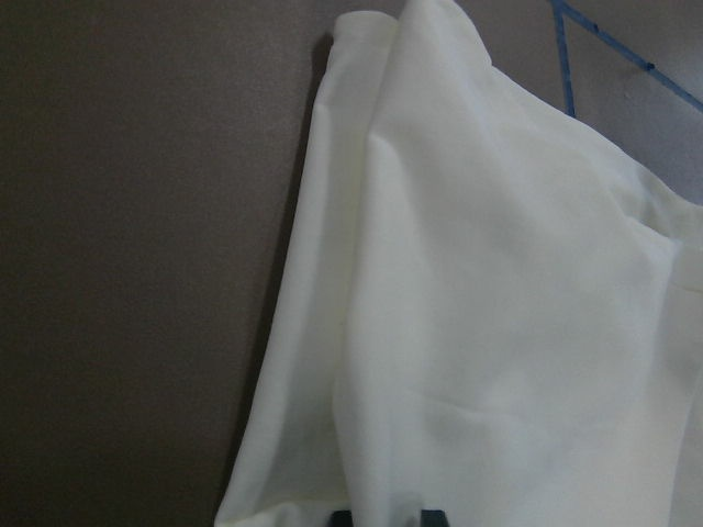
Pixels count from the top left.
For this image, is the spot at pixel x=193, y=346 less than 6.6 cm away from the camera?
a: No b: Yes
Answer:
a: No
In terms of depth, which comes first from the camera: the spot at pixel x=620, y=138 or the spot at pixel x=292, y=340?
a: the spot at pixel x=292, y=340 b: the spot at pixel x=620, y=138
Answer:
a: the spot at pixel x=292, y=340
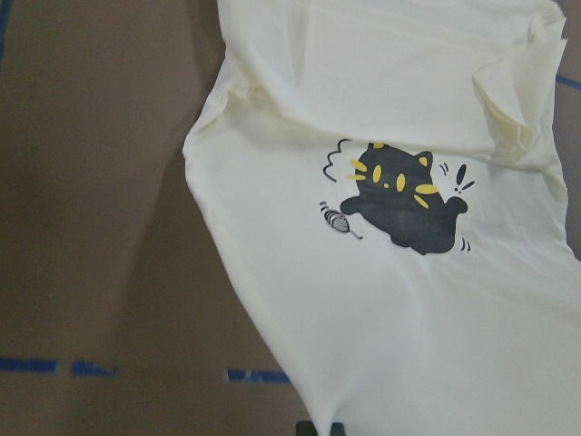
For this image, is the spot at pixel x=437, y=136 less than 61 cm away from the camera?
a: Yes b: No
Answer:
a: Yes
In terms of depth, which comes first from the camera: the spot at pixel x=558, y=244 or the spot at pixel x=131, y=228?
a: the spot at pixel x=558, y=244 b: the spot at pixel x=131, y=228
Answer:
b: the spot at pixel x=131, y=228
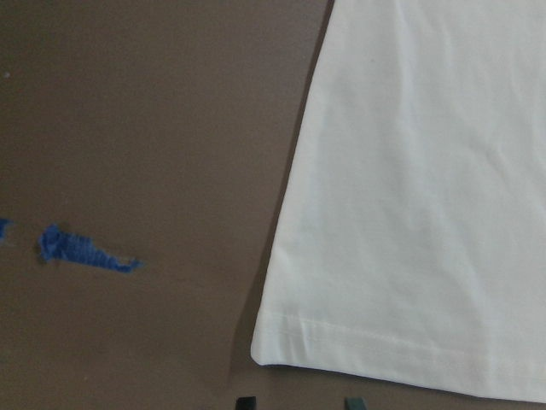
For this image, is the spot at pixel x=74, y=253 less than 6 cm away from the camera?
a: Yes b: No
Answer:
b: No
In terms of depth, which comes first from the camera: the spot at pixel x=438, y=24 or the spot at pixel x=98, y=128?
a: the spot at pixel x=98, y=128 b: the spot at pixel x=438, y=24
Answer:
a: the spot at pixel x=98, y=128
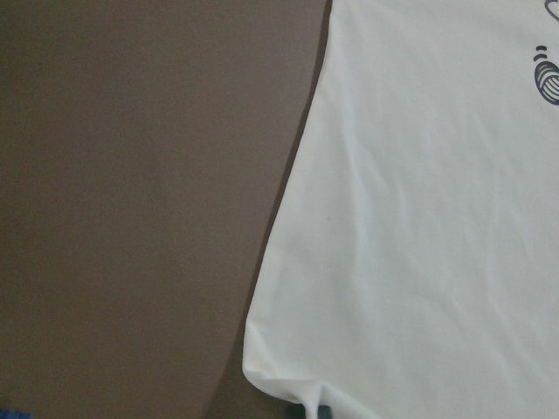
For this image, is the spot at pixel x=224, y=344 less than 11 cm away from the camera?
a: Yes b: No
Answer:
b: No
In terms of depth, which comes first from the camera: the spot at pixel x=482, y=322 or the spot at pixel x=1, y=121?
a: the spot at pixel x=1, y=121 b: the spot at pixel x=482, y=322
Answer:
a: the spot at pixel x=1, y=121
